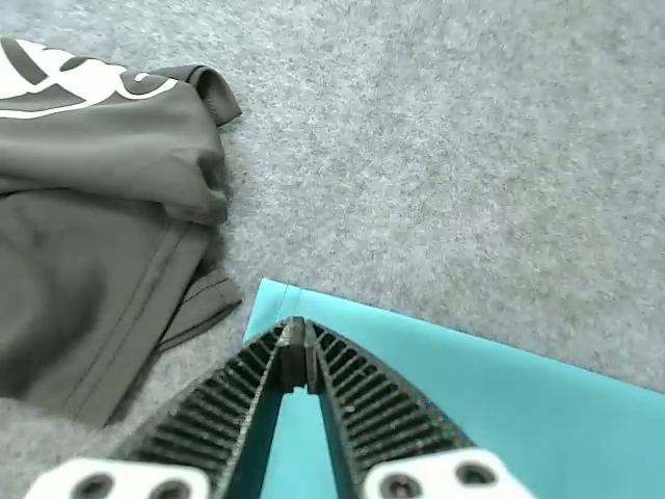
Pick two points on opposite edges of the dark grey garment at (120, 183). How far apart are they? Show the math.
Real size ≈ 14.2 cm
Opposite edges: (120, 67), (120, 400)
Size in pixels = 400 − 67 = 333 px
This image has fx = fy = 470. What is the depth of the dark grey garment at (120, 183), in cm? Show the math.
Distance from the camera = focal length × real size / size in pixels = 470 × 14.2 / 333 = 20.0 cm
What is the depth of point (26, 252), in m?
0.183
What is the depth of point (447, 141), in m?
0.245
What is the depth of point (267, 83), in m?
0.238
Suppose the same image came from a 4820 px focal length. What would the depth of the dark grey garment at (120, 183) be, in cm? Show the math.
Distance from the camera = focal length × real size / size in pixels = 4820 × 14.2 / 333 = 205.5 cm
